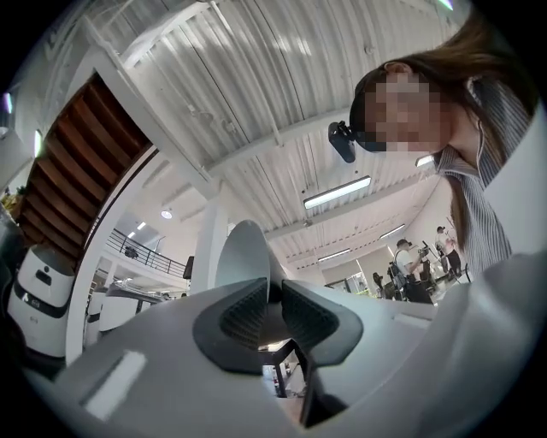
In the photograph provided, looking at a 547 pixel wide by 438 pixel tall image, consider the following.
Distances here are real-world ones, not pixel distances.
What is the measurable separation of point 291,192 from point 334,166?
824 mm

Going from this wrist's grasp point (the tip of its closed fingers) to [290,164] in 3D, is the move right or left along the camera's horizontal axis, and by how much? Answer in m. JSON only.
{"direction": "right", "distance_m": 0.242}

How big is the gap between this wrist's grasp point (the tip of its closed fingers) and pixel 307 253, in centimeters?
447.2

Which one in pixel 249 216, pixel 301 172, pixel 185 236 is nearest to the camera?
pixel 301 172

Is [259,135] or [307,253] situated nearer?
[259,135]

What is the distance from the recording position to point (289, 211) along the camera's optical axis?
252.8cm

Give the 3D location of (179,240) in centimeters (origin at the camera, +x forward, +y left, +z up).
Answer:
(600.4, 503.2, -126.3)

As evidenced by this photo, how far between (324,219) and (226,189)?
2.027 metres

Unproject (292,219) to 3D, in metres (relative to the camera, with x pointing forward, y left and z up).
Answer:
(2.726, -0.427, -0.044)

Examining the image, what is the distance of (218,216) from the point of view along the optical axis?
1.408m

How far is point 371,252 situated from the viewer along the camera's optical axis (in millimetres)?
5074

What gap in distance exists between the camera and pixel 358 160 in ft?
5.910

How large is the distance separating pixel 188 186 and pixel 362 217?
6328mm

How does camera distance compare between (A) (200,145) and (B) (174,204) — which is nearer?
(A) (200,145)

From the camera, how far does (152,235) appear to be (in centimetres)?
562.3

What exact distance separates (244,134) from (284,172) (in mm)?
765

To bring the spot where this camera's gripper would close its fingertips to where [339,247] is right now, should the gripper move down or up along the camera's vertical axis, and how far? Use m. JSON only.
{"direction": "down", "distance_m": 1.058}

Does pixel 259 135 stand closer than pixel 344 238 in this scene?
Yes

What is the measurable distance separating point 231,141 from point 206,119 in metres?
0.382

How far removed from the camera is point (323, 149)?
5.334ft

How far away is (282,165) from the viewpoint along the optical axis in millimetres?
1752

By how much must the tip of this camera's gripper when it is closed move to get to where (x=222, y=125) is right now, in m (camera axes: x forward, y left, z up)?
(1.103, 0.568, 1.086)

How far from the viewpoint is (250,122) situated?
1.247m

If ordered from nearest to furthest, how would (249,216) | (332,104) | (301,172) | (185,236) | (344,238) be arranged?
1. (332,104)
2. (301,172)
3. (249,216)
4. (344,238)
5. (185,236)

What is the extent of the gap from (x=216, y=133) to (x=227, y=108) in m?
0.318

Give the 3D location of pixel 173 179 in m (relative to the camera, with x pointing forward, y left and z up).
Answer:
(4.367, 3.992, 1.546)

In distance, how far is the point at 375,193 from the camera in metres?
2.480
